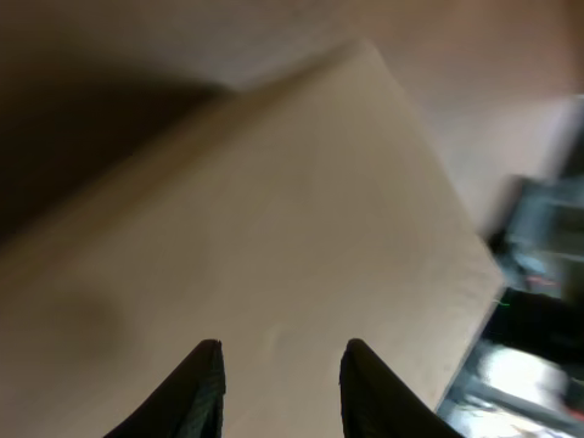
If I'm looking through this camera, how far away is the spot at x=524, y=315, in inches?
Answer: Approximately 15.8 inches.
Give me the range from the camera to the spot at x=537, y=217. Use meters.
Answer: Estimated at 0.472 meters.
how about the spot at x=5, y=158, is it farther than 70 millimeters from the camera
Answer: yes
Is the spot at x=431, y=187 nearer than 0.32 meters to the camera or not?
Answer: yes
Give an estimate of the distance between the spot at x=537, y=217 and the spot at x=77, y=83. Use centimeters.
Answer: Somewhere around 49.3 centimeters.
